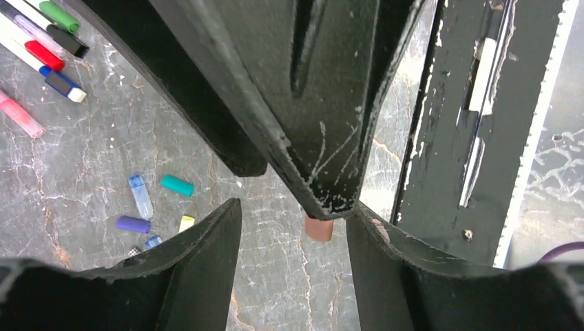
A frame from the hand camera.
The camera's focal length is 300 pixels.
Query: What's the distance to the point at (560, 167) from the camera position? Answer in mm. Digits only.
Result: 307
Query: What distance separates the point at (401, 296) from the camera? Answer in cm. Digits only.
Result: 7.0
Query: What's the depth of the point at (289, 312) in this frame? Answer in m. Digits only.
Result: 0.324
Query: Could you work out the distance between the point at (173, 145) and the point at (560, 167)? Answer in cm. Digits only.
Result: 39.8
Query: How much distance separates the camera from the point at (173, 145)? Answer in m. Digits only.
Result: 0.294
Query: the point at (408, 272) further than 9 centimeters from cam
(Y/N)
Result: N
